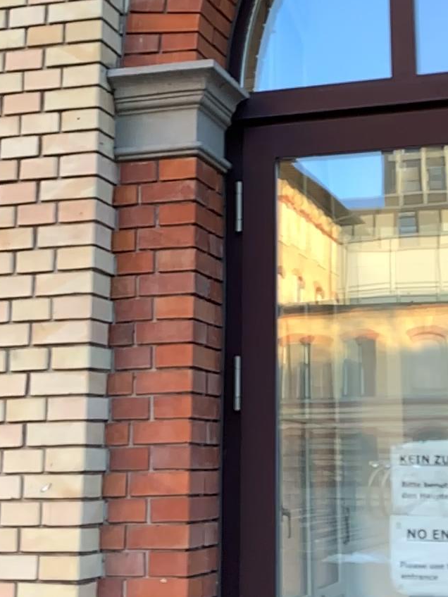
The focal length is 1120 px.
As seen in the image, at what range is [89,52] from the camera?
3.30m

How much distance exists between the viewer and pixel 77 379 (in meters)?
3.16

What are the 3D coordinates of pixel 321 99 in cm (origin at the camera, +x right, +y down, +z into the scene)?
(30, -62, 344)

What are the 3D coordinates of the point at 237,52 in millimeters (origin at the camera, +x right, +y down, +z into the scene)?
(40, -810, 3626)

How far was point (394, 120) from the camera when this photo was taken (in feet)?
11.0

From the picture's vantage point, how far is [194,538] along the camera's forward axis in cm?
325

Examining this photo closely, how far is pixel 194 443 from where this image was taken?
10.7 ft

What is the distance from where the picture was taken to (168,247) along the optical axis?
328cm

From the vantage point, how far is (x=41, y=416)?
3.19m

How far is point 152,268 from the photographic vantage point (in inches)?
128

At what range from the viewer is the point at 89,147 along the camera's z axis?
3.25m
